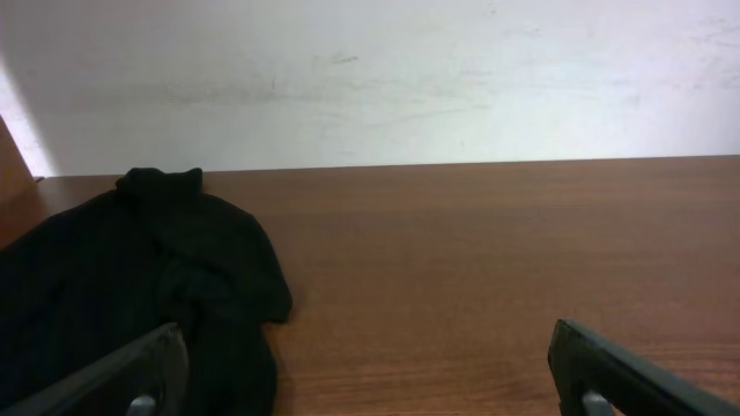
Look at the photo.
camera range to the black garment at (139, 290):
0.34 m.
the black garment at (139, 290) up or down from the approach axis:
Down.
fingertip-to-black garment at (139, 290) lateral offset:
Left 0.21 m.
